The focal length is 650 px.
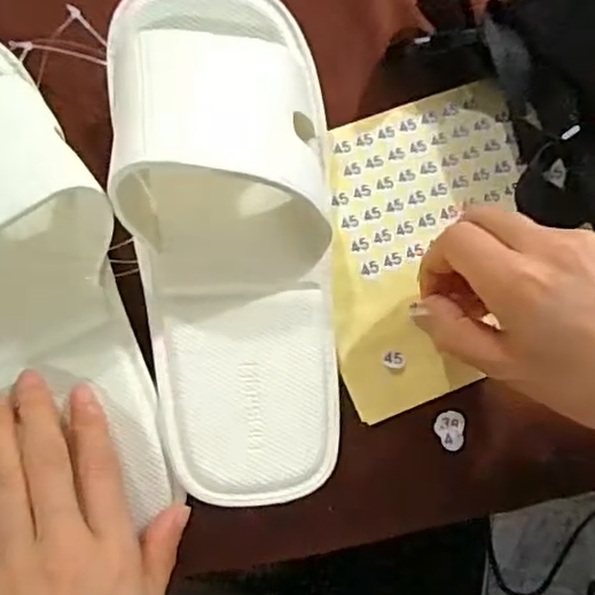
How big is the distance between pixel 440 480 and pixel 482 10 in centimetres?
26.8

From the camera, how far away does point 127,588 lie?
25.2cm

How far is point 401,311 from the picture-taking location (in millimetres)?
367

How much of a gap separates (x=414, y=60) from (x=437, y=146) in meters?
0.050

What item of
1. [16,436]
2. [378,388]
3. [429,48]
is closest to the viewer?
[16,436]

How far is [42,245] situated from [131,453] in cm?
11.5

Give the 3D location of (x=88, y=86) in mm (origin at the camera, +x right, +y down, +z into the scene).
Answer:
(-113, -112, 353)

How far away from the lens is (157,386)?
31.9 cm

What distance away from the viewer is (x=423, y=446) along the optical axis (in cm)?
35.6

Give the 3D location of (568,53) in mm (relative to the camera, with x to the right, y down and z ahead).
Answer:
(148, -133, 400)

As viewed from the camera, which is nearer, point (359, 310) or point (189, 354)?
point (189, 354)

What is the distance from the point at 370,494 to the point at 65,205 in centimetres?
22.2

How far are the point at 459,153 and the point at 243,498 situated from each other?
9.11 inches

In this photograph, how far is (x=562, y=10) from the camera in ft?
1.308

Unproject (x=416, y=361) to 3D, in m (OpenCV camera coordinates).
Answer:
(0.063, 0.036, 0.361)

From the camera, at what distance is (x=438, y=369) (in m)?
0.361

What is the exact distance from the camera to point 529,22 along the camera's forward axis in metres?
0.406

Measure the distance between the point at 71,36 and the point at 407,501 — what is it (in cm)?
30.8

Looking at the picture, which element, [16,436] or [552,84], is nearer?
[16,436]

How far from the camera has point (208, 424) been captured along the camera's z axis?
0.315 m

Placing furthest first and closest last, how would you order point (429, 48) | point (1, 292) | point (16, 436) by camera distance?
point (429, 48) > point (1, 292) > point (16, 436)

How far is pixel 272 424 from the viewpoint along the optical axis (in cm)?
32.4

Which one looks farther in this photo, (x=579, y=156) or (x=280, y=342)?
(x=579, y=156)
